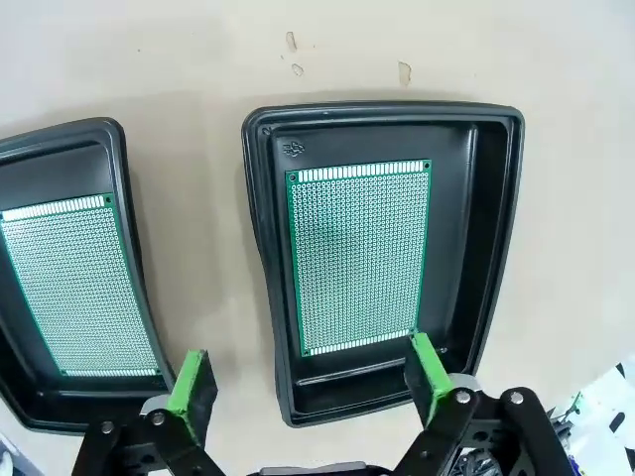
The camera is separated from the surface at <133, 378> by 20.0 cm.
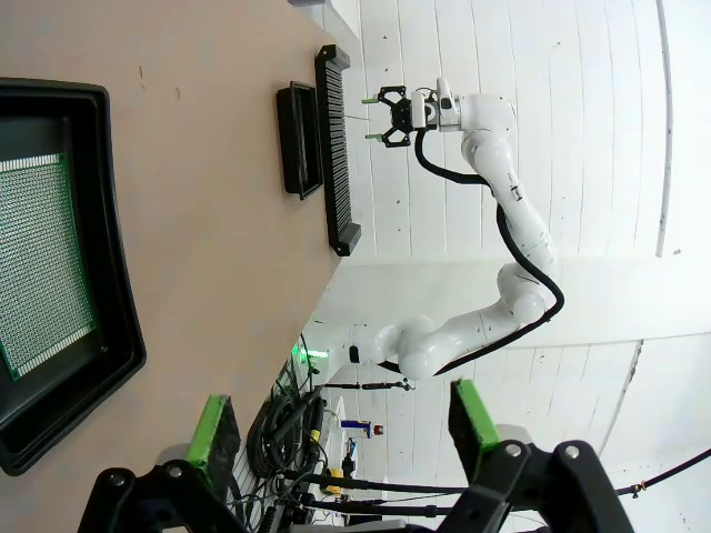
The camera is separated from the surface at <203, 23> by 34.5 cm.
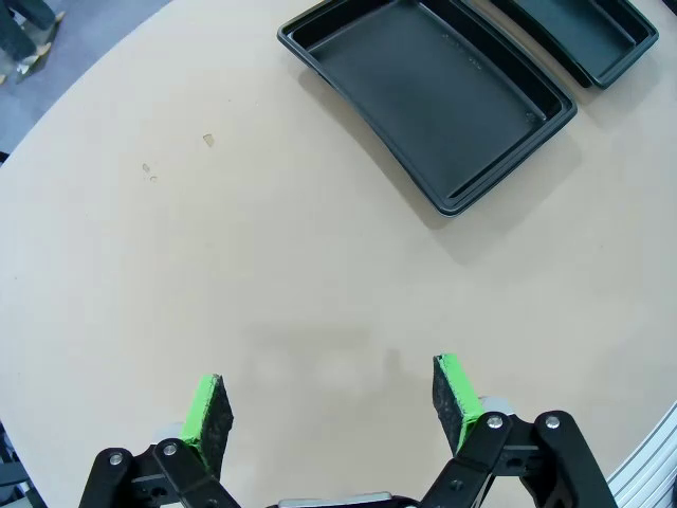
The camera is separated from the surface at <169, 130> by 28.2 cm.
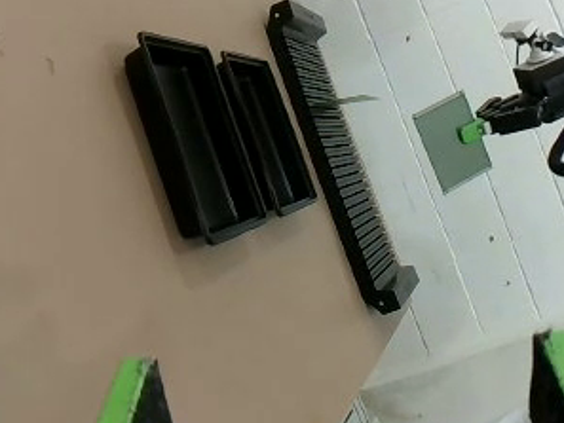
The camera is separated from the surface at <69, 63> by 50.1 cm.
